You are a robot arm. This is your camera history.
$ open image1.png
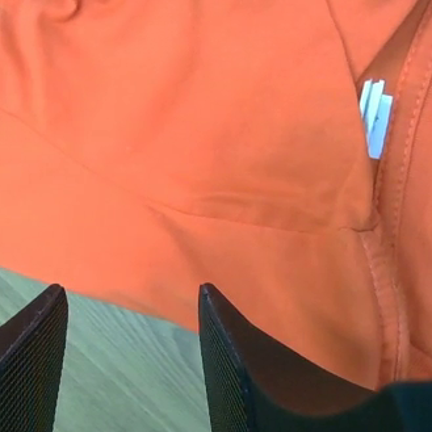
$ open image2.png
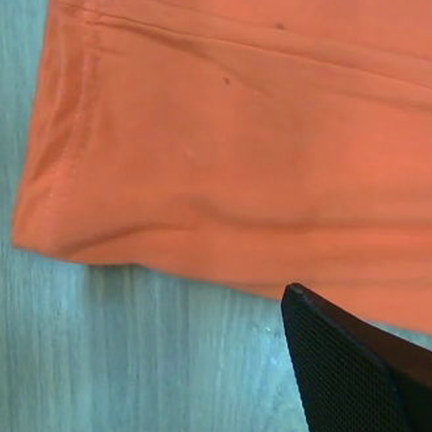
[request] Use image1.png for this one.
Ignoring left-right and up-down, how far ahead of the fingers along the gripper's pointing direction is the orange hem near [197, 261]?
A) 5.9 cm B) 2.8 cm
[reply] A
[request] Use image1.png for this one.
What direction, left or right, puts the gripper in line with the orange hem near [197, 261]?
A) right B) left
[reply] A
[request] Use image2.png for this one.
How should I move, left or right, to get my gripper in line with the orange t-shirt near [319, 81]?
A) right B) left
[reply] A
